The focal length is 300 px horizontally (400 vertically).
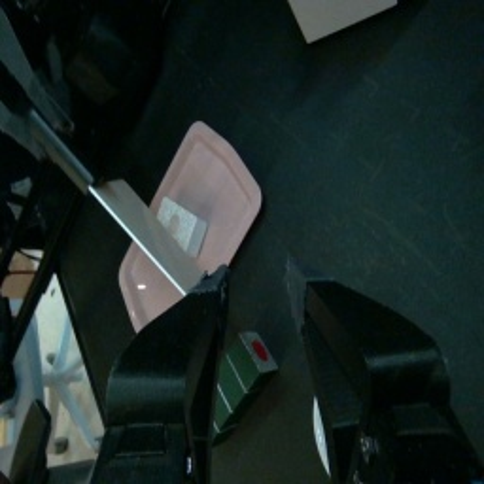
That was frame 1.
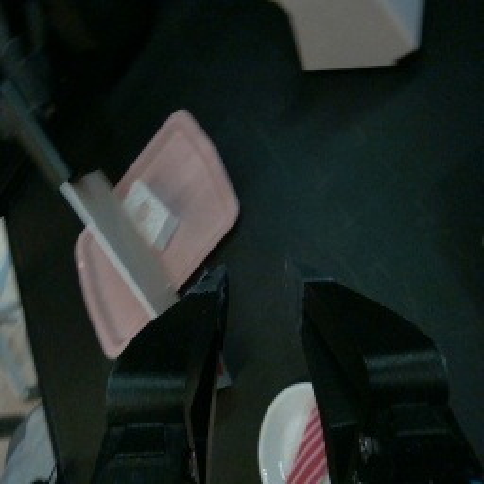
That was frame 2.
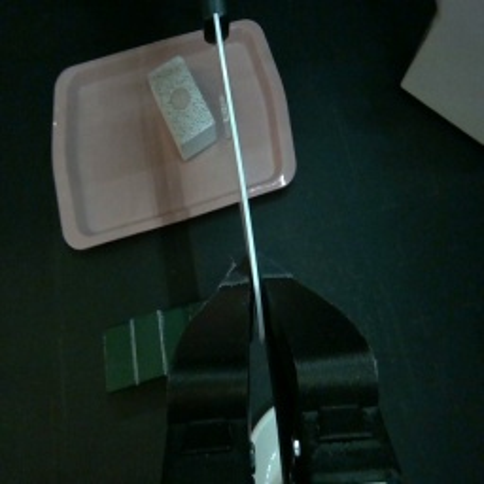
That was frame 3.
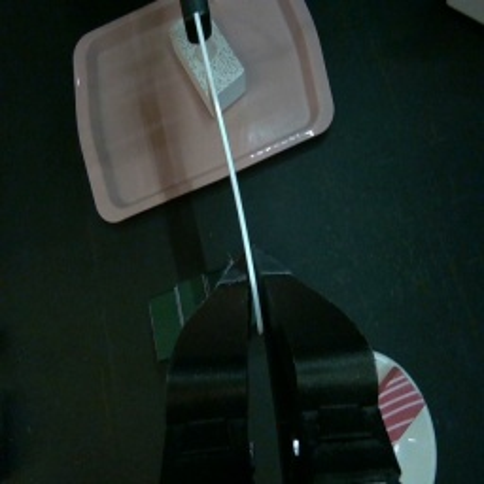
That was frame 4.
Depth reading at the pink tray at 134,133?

about 9.4 inches

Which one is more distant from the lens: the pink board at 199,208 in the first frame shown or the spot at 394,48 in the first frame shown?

the pink board at 199,208 in the first frame shown

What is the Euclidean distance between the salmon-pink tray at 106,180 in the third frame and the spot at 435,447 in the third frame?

about 12.1 inches

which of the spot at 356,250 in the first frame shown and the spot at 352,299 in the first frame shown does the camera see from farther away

the spot at 356,250 in the first frame shown

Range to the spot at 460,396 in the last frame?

about 7.7 inches

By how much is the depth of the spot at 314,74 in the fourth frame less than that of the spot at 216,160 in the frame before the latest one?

1.4 inches

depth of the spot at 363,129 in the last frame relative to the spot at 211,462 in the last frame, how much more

about 6.4 inches

